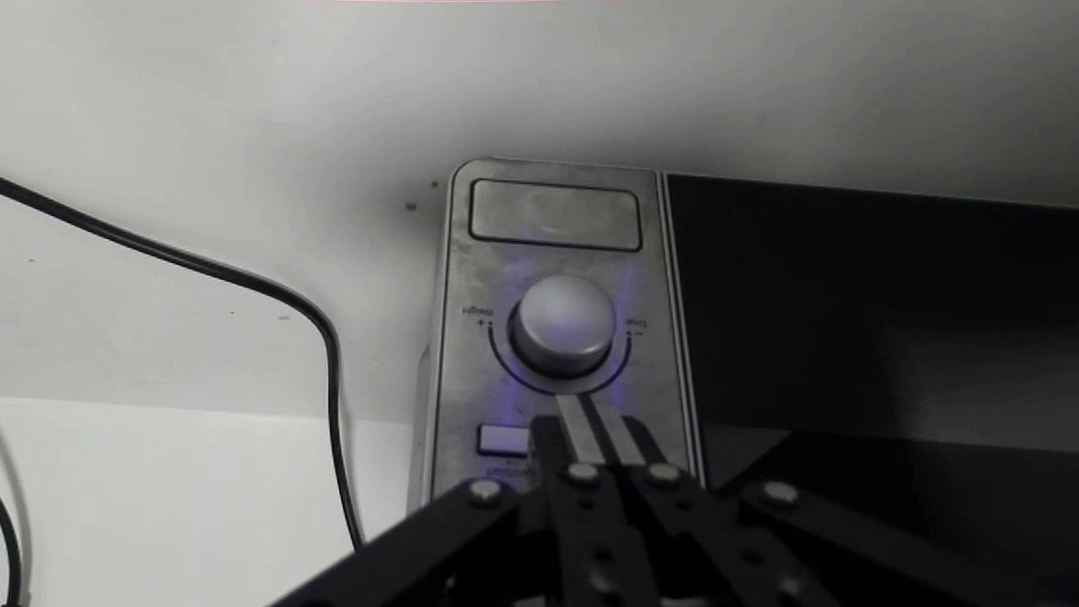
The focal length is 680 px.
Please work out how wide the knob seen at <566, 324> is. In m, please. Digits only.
0.031
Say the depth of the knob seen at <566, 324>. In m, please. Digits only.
0.205
